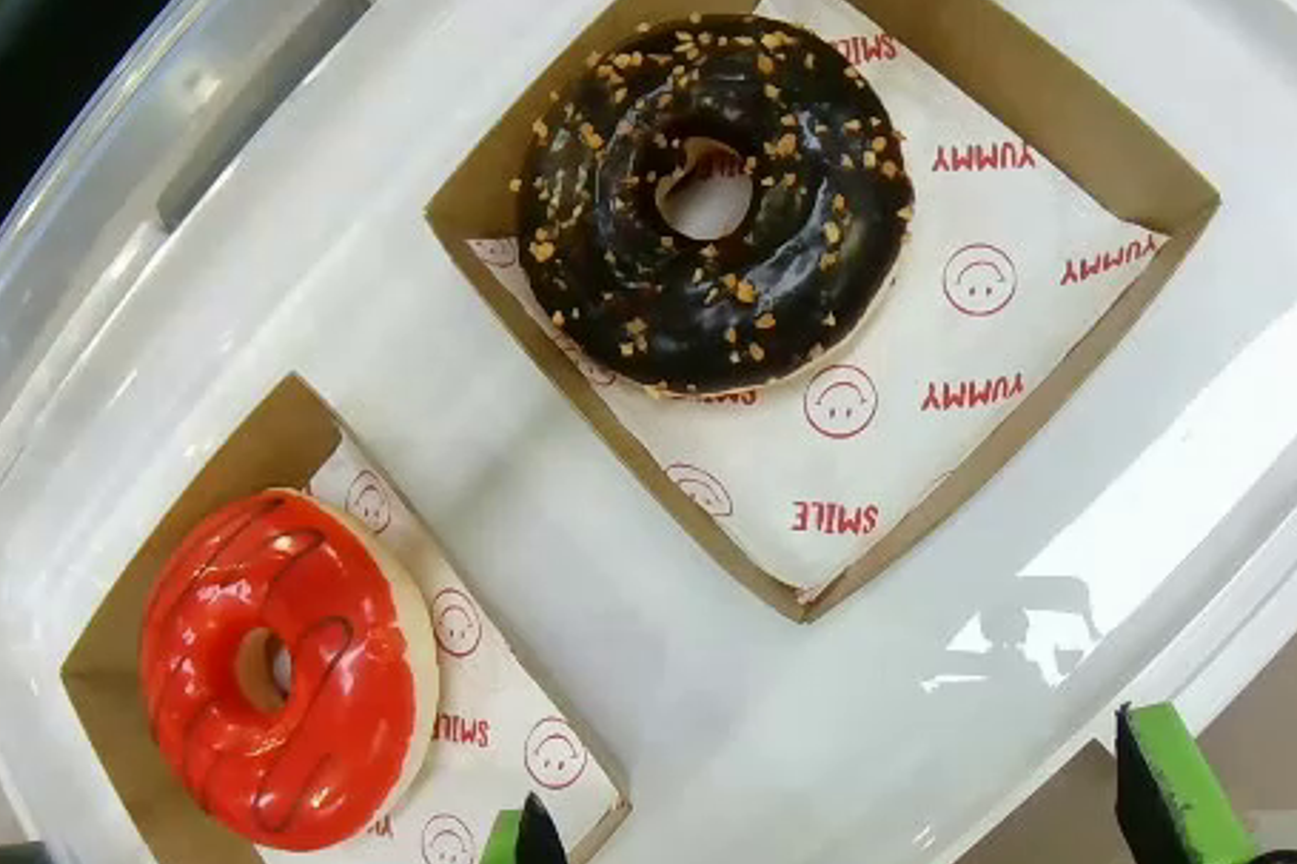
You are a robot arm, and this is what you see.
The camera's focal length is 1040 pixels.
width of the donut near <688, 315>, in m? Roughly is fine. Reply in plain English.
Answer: Something like 0.09 metres.
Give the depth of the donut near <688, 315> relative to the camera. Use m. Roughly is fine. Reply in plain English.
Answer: 0.23 metres or so.
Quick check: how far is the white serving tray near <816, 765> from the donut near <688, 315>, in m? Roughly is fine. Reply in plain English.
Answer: approx 0.11 metres
